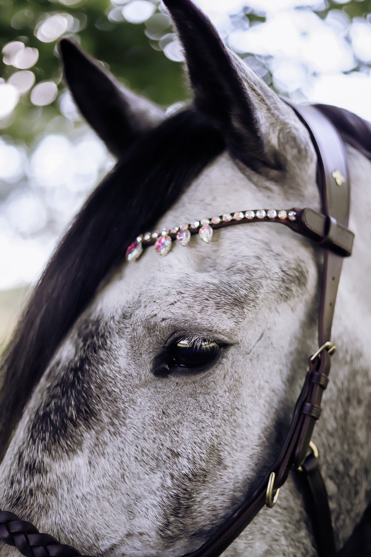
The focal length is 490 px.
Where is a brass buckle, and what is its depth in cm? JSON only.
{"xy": [270, 492], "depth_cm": 34.8}
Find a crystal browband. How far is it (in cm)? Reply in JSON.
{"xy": [283, 216], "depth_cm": 39.0}
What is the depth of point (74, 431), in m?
0.36
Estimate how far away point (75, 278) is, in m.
0.39
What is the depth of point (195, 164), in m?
0.41
